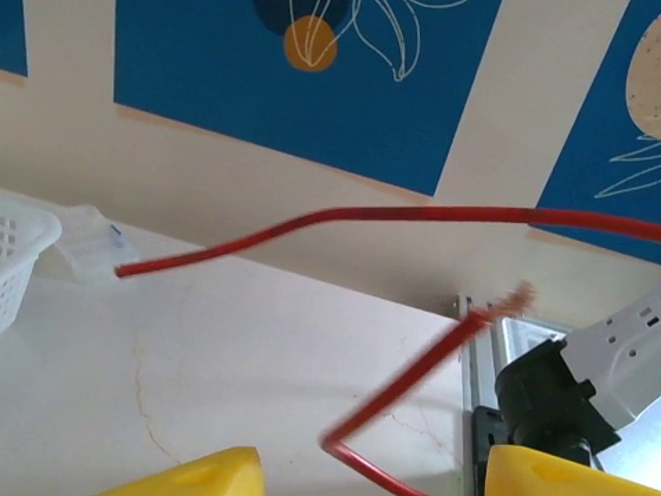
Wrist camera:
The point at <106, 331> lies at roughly 53.4 cm from the camera.
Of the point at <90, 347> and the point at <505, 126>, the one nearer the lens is the point at <90, 347>.
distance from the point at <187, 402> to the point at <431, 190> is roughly 37.9 cm
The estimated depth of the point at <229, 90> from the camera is 66.8 cm.
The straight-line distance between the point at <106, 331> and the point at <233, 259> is 19.1 cm.
